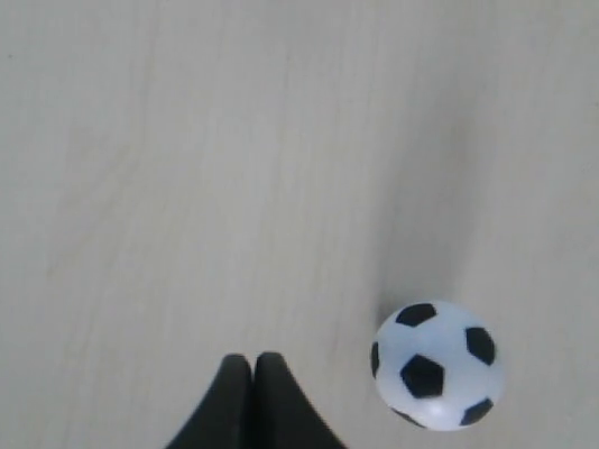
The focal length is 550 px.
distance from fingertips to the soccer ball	4.9 cm.
